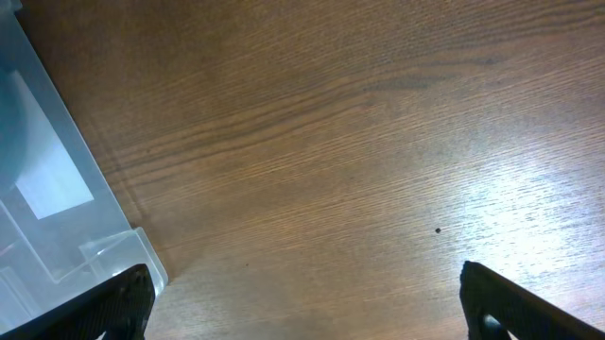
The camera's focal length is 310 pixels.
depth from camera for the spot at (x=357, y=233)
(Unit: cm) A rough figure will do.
About 28 centimetres.

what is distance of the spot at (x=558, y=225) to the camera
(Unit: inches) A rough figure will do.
About 10 inches.

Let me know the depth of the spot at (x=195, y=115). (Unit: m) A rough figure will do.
About 0.26 metres.

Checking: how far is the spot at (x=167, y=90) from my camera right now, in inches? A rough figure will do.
About 10 inches.

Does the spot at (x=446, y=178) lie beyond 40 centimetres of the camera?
No.

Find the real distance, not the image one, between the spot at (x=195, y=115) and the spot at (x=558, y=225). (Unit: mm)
About 320 millimetres.

